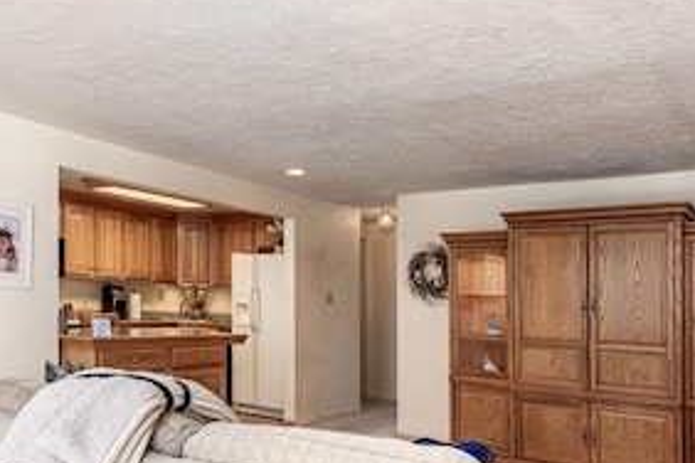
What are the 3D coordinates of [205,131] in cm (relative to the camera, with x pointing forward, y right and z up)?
(397, -87, 59)

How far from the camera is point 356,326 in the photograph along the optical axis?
7163mm

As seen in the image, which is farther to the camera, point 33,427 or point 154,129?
point 154,129

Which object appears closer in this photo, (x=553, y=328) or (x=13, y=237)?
(x=13, y=237)

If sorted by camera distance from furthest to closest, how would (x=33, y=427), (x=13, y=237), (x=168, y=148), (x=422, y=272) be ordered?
(x=422, y=272) > (x=168, y=148) > (x=13, y=237) > (x=33, y=427)

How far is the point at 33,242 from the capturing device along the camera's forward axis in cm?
374

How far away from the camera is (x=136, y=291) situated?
6.91 m

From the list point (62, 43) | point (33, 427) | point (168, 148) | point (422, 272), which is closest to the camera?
point (33, 427)

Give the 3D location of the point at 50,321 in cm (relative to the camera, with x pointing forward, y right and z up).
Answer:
(385, -183, -55)

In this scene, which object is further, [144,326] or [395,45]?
[144,326]

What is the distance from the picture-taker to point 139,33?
2534 mm

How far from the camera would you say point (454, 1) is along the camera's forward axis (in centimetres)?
237

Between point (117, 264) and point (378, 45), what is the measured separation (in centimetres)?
428

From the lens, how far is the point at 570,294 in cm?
478

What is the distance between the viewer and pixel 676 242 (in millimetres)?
4501

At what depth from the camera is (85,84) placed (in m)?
3.11

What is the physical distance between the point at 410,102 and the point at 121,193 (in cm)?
316

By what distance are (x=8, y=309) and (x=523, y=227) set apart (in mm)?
3509

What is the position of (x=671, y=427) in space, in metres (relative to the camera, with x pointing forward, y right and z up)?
(4.40, 2.04, -1.27)

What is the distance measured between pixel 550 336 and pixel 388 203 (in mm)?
2451

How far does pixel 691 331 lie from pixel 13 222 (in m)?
4.28

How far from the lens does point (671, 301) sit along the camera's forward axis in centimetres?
447

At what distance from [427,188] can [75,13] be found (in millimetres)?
3924
